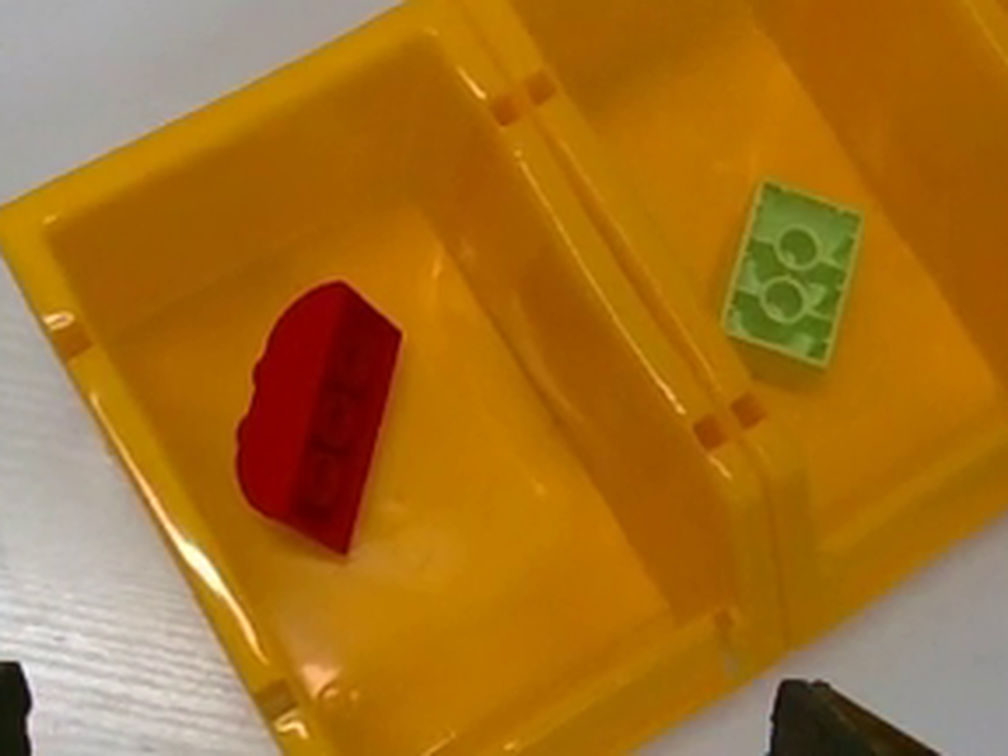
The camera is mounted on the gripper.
From the camera's view, relative to the yellow-green brick located at (792, 274), the red brick located at (316, 407) is on the left.
Toward the red brick located at (316, 407), the yellow-green brick located at (792, 274) must move in the image in this vertical direction: down.
